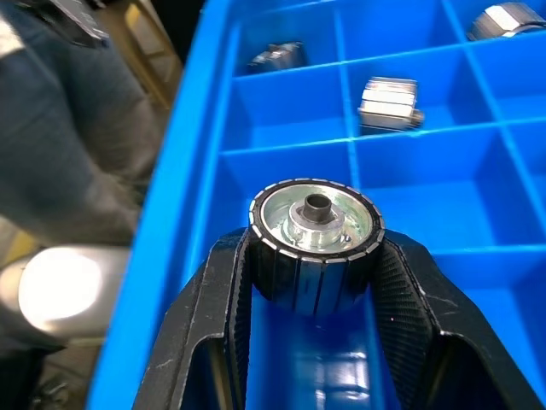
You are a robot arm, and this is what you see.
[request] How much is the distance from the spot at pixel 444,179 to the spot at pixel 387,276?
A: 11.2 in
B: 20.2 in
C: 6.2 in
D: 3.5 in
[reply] D
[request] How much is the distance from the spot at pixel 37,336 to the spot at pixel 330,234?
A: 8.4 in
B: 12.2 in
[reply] B
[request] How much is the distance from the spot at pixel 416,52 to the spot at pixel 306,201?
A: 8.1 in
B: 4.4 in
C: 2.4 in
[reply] B
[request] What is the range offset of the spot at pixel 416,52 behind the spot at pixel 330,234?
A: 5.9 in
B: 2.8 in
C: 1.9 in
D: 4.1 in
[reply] B
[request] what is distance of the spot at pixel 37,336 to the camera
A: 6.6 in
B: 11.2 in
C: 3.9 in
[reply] B
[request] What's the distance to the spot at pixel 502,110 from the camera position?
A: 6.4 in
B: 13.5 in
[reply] A
